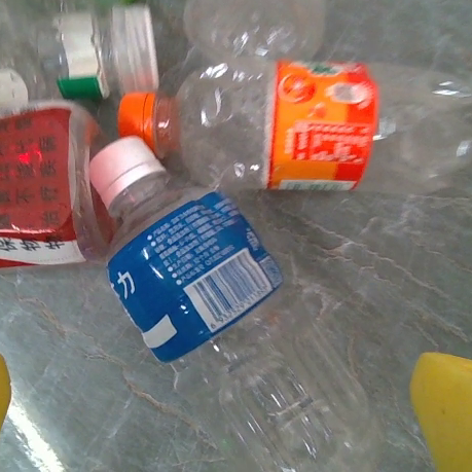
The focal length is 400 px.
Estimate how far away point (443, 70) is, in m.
0.23
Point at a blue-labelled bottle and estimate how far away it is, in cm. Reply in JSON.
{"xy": [194, 277], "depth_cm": 14.3}
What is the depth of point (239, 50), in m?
0.19
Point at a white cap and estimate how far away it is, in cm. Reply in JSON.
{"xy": [125, 160], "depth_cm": 16.8}
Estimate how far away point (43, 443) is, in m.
0.19
